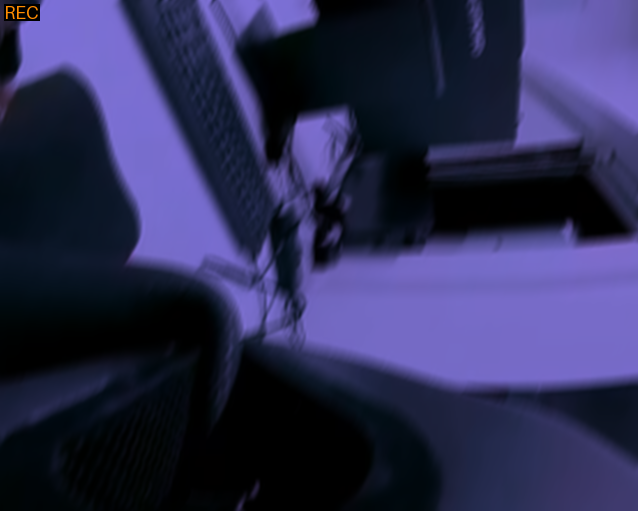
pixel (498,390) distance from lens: 34.2 cm.
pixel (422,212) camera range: 78.1 cm.
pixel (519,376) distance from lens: 57.0 cm.
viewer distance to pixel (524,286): 70.7 cm.
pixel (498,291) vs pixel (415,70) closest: Pixel (415,70).
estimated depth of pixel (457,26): 49.3 cm.
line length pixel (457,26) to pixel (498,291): 50.1 cm.
